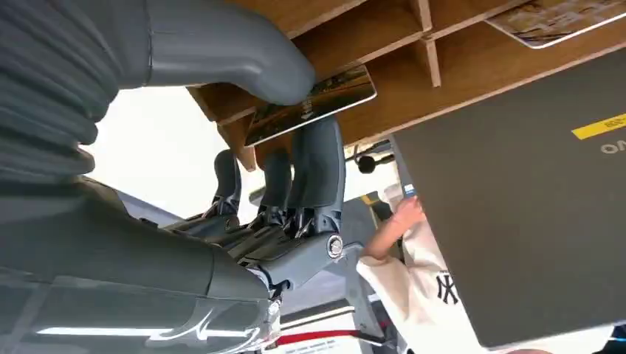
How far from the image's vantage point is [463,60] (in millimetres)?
160

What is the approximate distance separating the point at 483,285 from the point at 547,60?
163 mm

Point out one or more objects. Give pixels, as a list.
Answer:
- card [310, 107]

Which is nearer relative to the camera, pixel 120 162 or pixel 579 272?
pixel 579 272

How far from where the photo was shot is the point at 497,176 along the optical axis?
28.7 centimetres

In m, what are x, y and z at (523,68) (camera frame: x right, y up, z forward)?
(0.099, 0.052, 0.149)

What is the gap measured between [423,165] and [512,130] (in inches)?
3.56

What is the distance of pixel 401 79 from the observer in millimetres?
167

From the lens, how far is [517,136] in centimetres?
30.4

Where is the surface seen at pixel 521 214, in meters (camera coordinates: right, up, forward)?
(0.170, -0.028, 0.259)

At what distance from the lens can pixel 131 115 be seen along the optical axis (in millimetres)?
304

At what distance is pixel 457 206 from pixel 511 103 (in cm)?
13.8

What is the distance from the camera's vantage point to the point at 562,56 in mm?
147

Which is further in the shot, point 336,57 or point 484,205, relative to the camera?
point 484,205

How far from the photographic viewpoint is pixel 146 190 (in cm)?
42.9

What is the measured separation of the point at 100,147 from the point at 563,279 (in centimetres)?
42.7

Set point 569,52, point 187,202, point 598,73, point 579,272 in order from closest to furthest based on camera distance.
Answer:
point 569,52, point 579,272, point 598,73, point 187,202

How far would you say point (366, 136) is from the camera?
0.16 m
